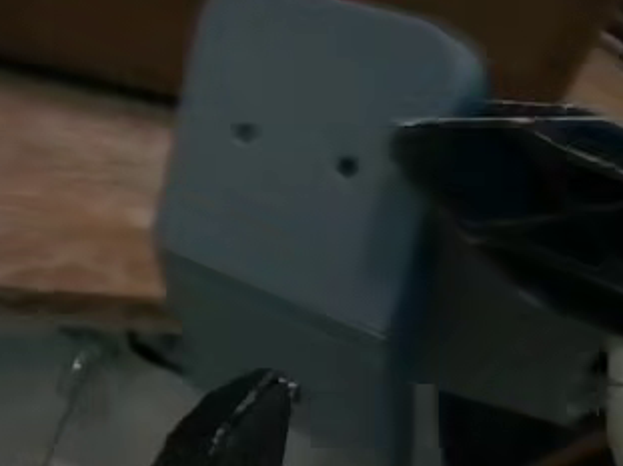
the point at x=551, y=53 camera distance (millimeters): 363
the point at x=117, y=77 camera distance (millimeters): 316
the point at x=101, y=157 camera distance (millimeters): 300
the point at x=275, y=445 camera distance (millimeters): 100
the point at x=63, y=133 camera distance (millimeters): 299
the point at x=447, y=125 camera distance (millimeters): 124
